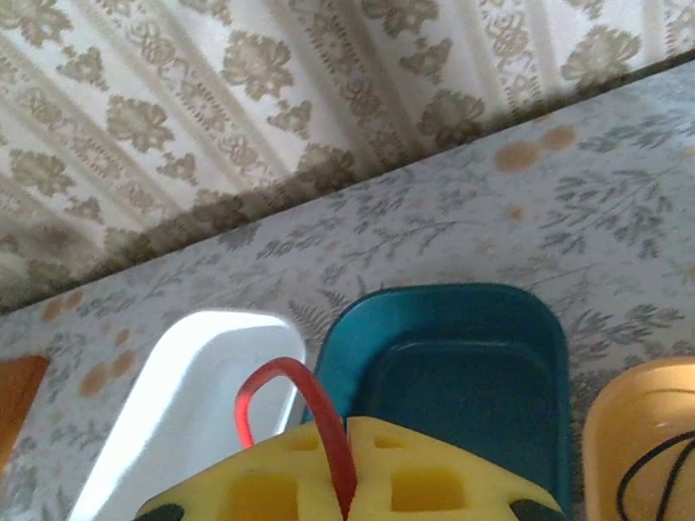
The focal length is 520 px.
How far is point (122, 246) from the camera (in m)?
0.657
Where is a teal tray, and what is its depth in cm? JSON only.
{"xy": [468, 368], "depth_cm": 37.5}
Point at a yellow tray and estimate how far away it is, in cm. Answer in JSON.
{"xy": [641, 402], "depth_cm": 28.0}
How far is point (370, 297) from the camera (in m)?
0.377
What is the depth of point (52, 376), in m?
0.607
